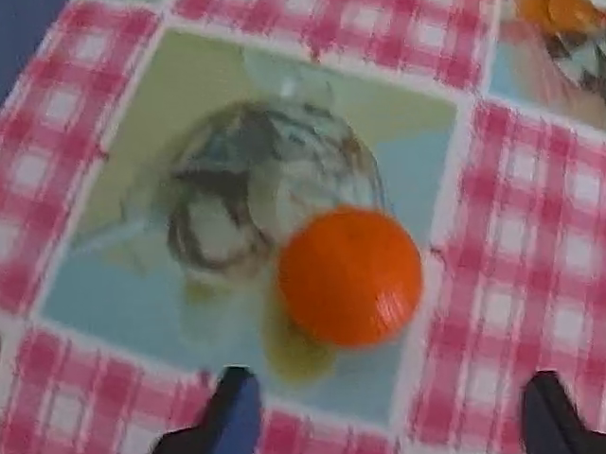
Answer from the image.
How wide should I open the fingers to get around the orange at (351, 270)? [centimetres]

3.9

